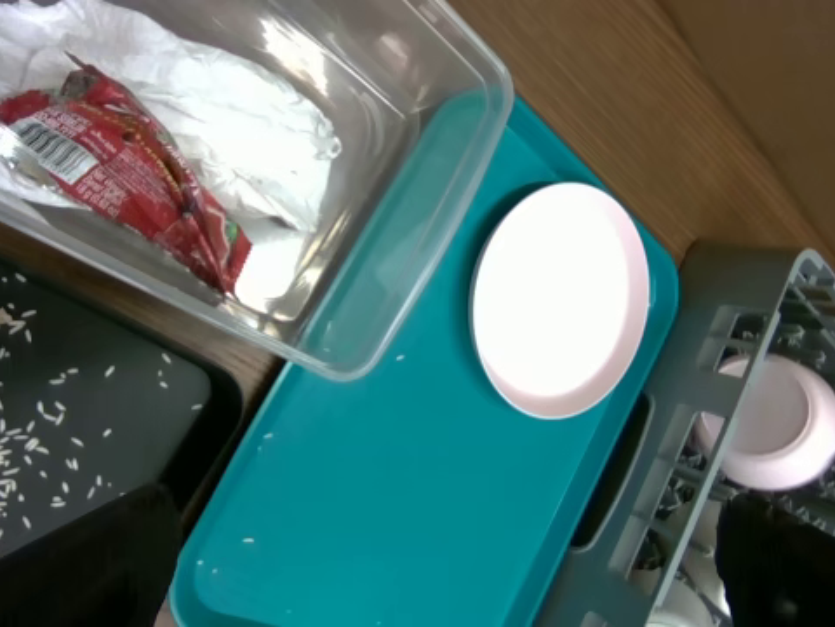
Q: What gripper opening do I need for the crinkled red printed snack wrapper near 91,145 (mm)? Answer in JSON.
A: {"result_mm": 51}
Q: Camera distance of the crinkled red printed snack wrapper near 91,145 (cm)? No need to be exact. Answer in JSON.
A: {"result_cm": 24}
